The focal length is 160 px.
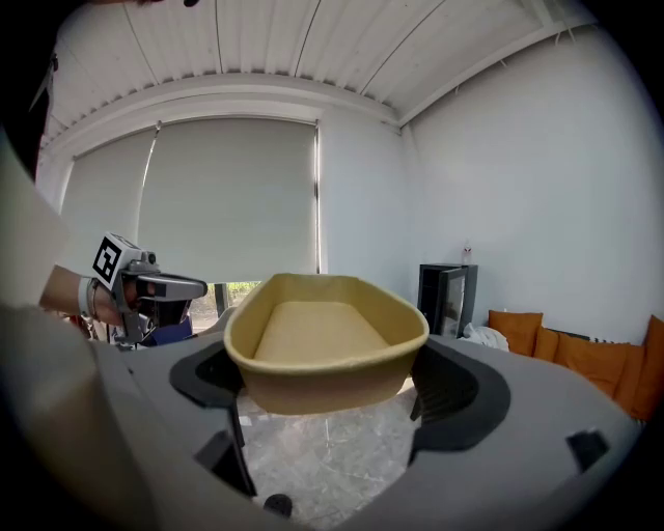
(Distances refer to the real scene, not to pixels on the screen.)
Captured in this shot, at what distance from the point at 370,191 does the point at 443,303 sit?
1.176m

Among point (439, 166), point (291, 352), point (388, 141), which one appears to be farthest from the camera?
point (388, 141)

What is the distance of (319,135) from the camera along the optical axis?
133.4cm

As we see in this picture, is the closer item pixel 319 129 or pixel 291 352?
pixel 291 352

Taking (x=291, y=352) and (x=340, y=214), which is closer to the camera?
(x=291, y=352)

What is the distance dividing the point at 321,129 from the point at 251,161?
0.756 meters

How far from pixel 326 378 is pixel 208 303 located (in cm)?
162.8

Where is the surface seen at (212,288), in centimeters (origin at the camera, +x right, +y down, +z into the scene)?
(-107.1, 24.8, 118.2)

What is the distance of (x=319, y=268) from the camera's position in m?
1.447

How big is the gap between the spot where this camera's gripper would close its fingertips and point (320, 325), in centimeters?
1.4

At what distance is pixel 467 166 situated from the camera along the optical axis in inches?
39.37

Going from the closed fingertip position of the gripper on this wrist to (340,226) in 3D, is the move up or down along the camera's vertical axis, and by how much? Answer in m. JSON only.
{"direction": "up", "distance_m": 0.350}

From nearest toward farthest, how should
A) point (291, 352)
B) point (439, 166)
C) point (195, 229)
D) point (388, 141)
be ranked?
point (291, 352) < point (195, 229) < point (439, 166) < point (388, 141)

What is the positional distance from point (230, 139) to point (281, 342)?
5.935ft

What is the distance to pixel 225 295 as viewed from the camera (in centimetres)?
120.7

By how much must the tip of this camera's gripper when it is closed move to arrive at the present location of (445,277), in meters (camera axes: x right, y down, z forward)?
(0.565, 0.029, 0.568)

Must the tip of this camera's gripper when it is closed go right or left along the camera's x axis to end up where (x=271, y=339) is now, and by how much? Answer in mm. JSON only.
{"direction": "left", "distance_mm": 37}

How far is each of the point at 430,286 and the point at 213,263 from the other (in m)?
1.818

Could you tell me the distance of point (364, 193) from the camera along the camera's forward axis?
1.400 m

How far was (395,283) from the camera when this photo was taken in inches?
61.86

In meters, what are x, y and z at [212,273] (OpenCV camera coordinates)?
(-1.017, 0.104, 1.130)

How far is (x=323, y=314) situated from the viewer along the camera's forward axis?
13.4 centimetres

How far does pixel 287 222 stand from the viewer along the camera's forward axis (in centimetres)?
133.6

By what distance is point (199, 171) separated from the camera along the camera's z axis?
102.9 cm

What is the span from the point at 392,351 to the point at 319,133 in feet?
6.089

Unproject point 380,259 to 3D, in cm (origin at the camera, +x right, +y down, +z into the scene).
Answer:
(46.3, -1.1, 148.7)

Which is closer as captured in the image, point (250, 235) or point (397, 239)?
point (250, 235)
